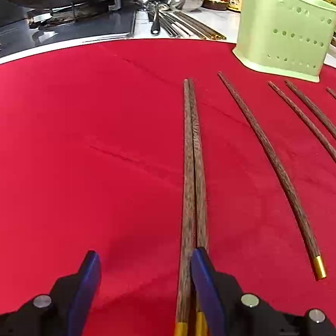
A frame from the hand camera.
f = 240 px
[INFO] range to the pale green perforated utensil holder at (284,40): 0.265m
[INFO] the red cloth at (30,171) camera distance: 0.171m
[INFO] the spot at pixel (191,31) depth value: 0.411m
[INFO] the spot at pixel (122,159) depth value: 0.181m
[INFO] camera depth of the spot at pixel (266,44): 0.273m
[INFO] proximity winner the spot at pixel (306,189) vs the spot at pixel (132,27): the spot at pixel (306,189)
